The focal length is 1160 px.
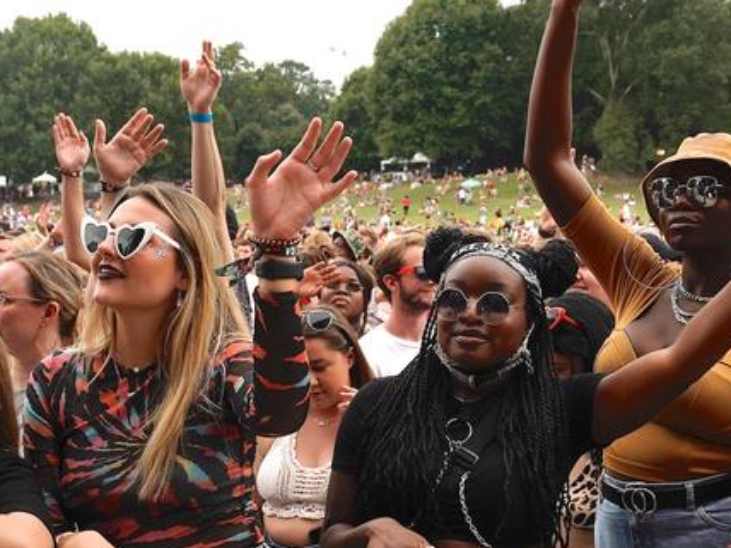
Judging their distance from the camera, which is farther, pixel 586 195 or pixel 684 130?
pixel 684 130

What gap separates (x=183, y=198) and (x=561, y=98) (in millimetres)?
1247

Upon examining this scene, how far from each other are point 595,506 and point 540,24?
70.4 m

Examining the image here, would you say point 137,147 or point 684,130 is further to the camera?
point 684,130

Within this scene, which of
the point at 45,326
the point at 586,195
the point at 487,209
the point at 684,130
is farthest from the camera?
the point at 684,130

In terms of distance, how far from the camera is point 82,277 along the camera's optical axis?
4.94m

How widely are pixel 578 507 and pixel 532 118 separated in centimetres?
136

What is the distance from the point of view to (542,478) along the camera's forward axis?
3.01 metres

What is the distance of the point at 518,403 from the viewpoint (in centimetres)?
311

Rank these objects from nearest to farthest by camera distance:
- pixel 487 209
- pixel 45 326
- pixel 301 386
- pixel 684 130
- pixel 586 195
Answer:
pixel 301 386 < pixel 586 195 < pixel 45 326 < pixel 487 209 < pixel 684 130

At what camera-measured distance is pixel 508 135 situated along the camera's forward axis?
75467 mm

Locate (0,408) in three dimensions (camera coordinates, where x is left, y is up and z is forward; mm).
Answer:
(974, -361, 3071)

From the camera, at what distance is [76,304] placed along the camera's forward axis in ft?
15.4

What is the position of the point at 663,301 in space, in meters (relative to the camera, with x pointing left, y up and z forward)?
(-0.90, -0.08, 3.56)

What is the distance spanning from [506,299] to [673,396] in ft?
1.62

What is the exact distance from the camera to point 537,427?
9.96 ft

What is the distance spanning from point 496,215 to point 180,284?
40260mm

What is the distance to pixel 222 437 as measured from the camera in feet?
9.88

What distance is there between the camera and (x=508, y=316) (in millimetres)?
3138

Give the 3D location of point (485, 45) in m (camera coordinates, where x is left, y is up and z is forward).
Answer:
(-7.88, 14.98, 75.59)

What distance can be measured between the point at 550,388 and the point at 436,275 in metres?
0.60

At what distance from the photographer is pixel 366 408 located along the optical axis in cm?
317

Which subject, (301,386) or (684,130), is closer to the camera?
(301,386)
